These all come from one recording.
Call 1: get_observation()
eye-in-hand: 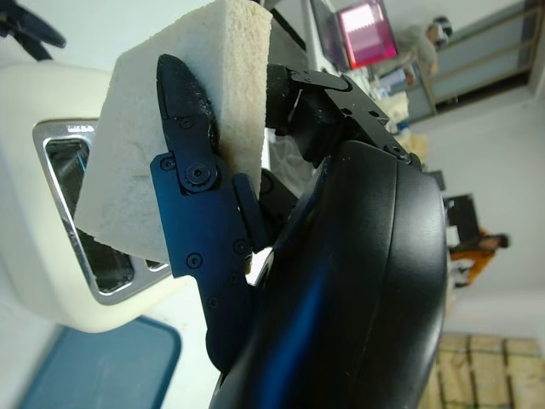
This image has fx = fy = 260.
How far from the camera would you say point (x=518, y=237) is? 2.94 m.
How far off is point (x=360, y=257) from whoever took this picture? 0.06 m.
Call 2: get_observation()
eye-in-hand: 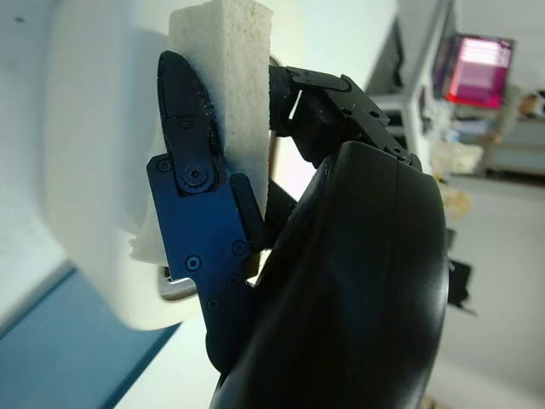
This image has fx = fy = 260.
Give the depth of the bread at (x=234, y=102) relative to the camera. 0.09 m.
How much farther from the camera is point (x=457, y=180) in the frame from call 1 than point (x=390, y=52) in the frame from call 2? 1.08 m.
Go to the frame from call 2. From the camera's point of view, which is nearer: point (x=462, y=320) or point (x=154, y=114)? Point (x=154, y=114).
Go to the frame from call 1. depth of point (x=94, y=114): 0.22 m.
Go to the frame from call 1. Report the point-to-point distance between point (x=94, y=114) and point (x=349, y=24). 1.61 m.
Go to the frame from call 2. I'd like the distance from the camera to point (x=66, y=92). 0.16 m.
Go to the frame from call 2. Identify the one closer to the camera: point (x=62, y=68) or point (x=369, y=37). Point (x=62, y=68).
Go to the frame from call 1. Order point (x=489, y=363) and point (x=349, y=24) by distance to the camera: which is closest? Point (x=349, y=24).
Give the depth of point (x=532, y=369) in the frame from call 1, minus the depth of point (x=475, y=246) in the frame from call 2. -1.39 m.
